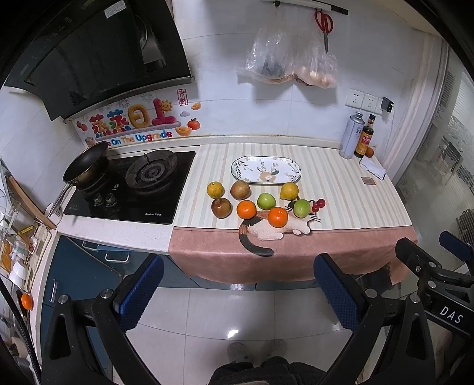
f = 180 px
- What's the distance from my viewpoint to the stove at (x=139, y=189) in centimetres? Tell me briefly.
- About 64.9 cm from the camera.
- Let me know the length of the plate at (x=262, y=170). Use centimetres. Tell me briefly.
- About 28.0 cm.
